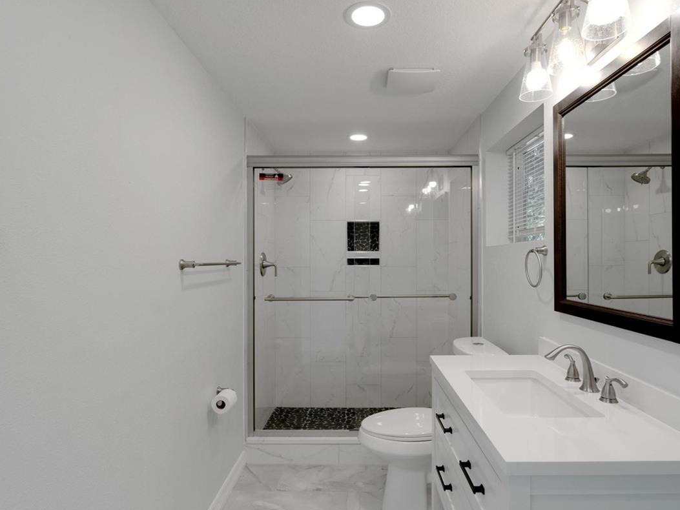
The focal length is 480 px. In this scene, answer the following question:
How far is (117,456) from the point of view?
4.93ft

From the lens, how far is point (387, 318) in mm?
3317

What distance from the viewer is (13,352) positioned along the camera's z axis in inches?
42.5

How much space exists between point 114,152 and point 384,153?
2.41 m

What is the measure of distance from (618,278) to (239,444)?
2366 millimetres

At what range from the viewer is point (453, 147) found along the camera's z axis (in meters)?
3.91

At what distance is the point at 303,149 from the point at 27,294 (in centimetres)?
314

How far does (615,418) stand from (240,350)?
2.22m

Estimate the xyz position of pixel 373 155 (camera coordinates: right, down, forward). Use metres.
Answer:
(0.24, -0.68, 3.30)

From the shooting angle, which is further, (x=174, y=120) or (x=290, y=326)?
(x=290, y=326)

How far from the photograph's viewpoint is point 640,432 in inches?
44.2

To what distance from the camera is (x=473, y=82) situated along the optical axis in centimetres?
248

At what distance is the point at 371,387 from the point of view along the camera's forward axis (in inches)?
132

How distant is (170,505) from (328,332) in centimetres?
166

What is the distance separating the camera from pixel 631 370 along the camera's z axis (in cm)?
137

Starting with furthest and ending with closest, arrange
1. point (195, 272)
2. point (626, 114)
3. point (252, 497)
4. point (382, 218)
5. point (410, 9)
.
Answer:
point (382, 218), point (252, 497), point (195, 272), point (410, 9), point (626, 114)

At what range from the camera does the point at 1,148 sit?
3.42 feet

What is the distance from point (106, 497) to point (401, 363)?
218 cm

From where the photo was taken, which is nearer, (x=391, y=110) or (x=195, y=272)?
(x=195, y=272)

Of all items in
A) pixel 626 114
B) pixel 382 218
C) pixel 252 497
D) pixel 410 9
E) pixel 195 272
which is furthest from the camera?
pixel 382 218

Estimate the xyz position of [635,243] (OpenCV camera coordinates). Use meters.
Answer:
(0.86, -0.03, 1.35)

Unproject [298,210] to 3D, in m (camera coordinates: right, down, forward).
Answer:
(-0.27, -0.30, 3.31)

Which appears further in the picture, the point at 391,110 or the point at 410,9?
the point at 391,110
